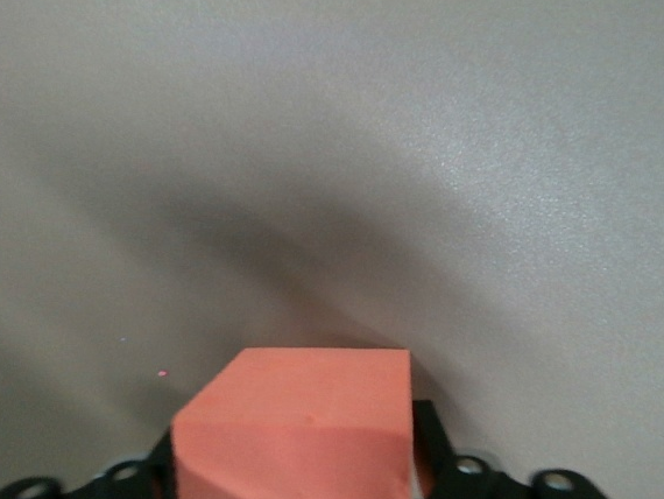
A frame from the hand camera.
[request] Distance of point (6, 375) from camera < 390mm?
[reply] yes
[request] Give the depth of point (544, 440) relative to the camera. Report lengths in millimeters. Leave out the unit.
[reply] 159
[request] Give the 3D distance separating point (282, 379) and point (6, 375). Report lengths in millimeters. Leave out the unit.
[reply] 136
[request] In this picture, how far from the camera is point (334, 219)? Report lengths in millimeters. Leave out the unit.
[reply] 160
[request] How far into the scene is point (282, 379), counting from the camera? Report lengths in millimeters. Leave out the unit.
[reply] 132
